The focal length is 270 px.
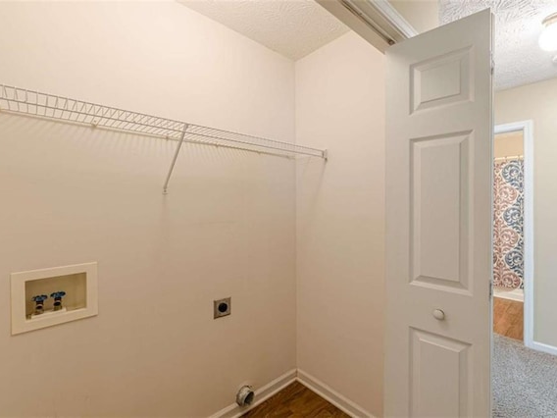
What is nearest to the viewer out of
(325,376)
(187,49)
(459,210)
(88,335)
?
(459,210)

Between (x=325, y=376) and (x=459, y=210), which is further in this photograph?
(x=325, y=376)

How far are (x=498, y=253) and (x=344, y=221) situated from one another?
3.08m

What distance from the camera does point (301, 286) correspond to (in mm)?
2091

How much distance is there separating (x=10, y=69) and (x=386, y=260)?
1747mm

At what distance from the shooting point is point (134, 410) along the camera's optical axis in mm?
1393

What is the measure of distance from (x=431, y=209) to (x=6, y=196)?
1.69 meters

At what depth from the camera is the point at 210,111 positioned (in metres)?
1.68

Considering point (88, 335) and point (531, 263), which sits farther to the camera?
point (531, 263)

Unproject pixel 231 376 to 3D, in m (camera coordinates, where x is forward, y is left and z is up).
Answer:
(1.75, 0.29, -1.06)

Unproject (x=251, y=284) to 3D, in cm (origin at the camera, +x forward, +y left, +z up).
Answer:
(186, 18, -51)

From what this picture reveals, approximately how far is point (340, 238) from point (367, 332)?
60 cm

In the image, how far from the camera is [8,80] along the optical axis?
3.60 feet

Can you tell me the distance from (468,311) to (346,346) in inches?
38.3

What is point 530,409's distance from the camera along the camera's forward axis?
1.64 meters

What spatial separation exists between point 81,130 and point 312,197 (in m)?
1.38

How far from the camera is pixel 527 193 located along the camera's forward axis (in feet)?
7.46

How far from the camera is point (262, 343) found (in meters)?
1.92

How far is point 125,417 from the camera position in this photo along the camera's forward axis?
4.46ft

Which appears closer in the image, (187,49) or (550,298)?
(187,49)

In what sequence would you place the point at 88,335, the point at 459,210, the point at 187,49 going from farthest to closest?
1. the point at 187,49
2. the point at 88,335
3. the point at 459,210

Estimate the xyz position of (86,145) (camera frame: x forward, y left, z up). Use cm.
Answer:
(127, 86, 29)

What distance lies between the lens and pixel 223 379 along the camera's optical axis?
1.71 m
